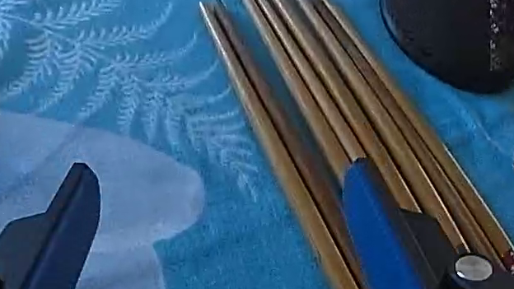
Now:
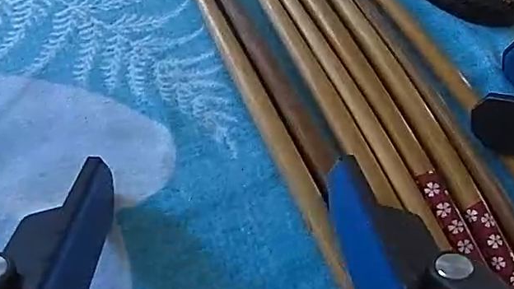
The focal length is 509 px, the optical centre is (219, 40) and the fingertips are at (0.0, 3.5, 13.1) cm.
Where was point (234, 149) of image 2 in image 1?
[254, 193]
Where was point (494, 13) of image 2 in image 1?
[482, 81]
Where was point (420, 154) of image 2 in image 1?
[409, 201]
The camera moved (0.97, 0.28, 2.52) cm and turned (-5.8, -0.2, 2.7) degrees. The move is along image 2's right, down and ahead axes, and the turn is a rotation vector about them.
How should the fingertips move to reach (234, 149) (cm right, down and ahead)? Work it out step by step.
In image 1: (254, 193)
Lens distortion: small
With the camera's turn undone = (254, 193) rotated by (5.8, 0.2, -2.7) degrees = (261, 137)
Parallax in x = 261 − 234 = 27 px
Pixels from centre = 261 − 219 = 42 px
Depth = (focal length × move right − pixels from centre × move ahead) / parallax = (509 × 0.97 − 42 × 2.52) / 27 = (493.73 − 105.84) / 27 = 387.89 / 27 = 14.4 cm
Right of the camera = (x − centre x) × depth / focal length = (234 − 219) × 14.4 / 509 = 0.4 cm
Down from the camera = (y − centre y) × depth / focal length = (149 − 40) × 14.4 / 509 = 3.1 cm
From the fingertips = (right, down, depth) − fingertips = (0.4, 3.1, 14.4) − (0.0, 3.5, 13.1) = (0.4, -0.4, 1.3) cm
Would closing now pinch that exact spot? maybe
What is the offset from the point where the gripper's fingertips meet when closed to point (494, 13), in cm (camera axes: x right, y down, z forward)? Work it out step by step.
In image 1: (482, 81)
Lens distortion: large, but it has little effect on this depth
With the camera's turn undone = (482, 81) rotated by (5.8, 0.2, -2.7) degrees = (484, 17)
Parallax in x = 484 − 494 = -10 px
Pixels from centre = 484 − 219 = 265 px
Depth = (focal length × move right − pixels from centre × move ahead) / parallax = (509 × 0.97 − 265 × 2.52) / (-10) = (493.73 − 667.8) / (-10) = -174.07 / (-10) = 17.4 cm
Right of the camera ≈ 10.5 cm
Down from the camera ≈ -1.0 cm
From the fingertips = (right, down, depth) − fingertips = (10.5, -1.0, 17.4) − (0.0, 3.5, 13.1) = (10.5, -4.5, 4.3) cm
Would closing now pinch that exact spot? no
